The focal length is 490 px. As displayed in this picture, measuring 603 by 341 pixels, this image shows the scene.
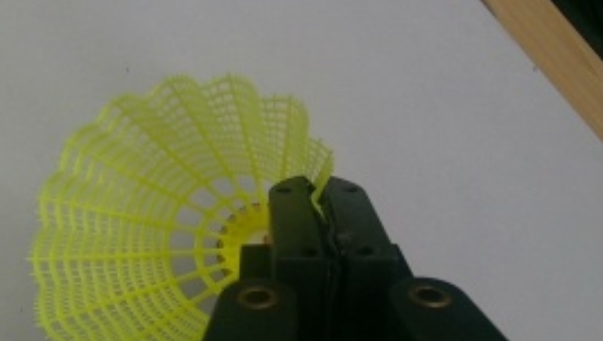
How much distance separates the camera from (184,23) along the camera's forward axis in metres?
0.194

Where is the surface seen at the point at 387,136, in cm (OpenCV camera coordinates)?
(3.8, -1.5, 22.2)

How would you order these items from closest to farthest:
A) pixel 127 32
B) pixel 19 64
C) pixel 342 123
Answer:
1. pixel 19 64
2. pixel 127 32
3. pixel 342 123

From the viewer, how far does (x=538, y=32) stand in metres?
0.341

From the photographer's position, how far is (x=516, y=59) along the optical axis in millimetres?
285

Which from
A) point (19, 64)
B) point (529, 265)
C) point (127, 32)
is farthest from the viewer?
point (529, 265)

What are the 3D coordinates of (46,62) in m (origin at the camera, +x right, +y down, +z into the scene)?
(-0.088, -0.037, 0.163)

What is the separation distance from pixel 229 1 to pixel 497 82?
151 mm

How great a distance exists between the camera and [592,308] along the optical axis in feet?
0.802

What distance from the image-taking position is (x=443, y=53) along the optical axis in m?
0.259

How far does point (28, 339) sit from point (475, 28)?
10.17 inches

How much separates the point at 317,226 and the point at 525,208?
18.8cm

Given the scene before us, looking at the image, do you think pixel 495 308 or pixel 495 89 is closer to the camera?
pixel 495 308

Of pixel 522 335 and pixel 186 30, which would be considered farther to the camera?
pixel 522 335

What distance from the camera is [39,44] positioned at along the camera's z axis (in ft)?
0.540

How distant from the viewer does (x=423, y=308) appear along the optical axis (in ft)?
0.231

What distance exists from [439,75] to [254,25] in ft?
0.325

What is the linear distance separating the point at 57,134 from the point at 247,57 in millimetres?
81

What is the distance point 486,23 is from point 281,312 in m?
0.262

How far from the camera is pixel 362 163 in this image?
210 millimetres

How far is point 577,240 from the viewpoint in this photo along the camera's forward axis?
25.6 centimetres

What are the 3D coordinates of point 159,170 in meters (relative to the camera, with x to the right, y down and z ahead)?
(-0.046, 0.000, 0.154)

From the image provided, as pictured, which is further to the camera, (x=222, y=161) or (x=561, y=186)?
(x=561, y=186)
